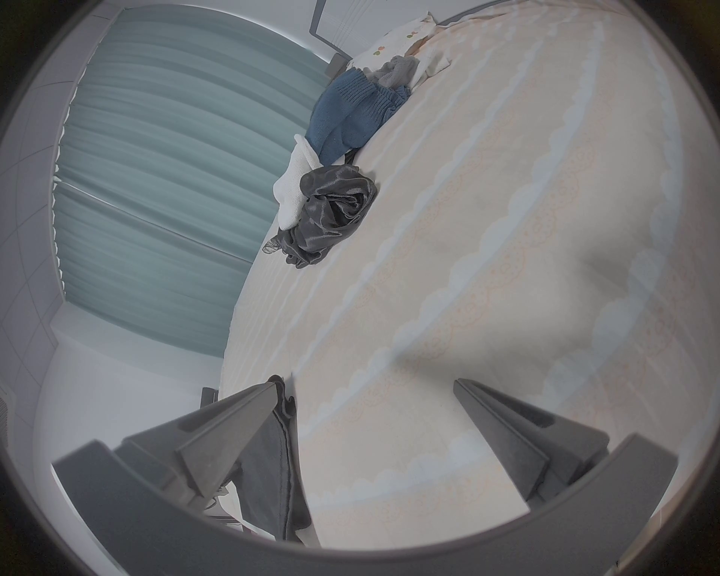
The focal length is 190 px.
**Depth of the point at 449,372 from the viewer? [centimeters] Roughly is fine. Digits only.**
10

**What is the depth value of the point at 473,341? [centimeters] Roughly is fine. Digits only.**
9

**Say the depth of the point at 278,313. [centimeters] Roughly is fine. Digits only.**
37

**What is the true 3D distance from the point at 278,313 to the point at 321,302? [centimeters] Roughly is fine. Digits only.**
18

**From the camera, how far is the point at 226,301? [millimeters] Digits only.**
1799

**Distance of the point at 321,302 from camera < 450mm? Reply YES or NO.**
YES.

